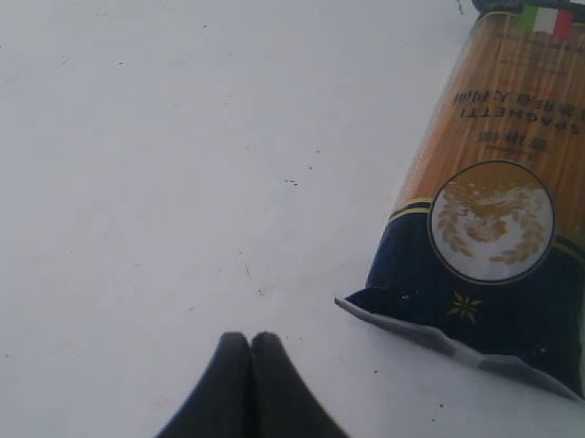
to reach the packet at [500, 203] do the jaws go right? -> yep
If the gripper moves 10 centimetres in the direction it points, is it still short of the packet at [500, 203], or not? -> yep
